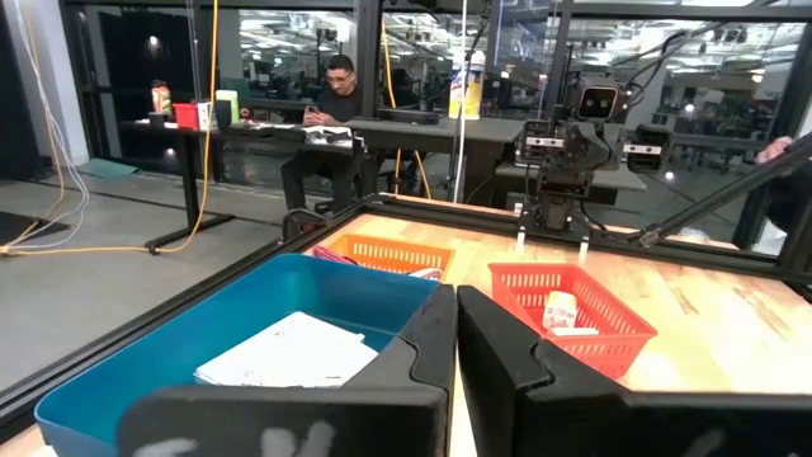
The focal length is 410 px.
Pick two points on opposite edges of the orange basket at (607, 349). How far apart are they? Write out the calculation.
True span ≈ 16.3 cm
Edges: (509, 264), (636, 357)
Span in the image = √((636 − 509)² + (357 − 264)²) = 157 px
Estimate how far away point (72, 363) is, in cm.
32.0
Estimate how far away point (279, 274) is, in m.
0.425
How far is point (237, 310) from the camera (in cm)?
37.3
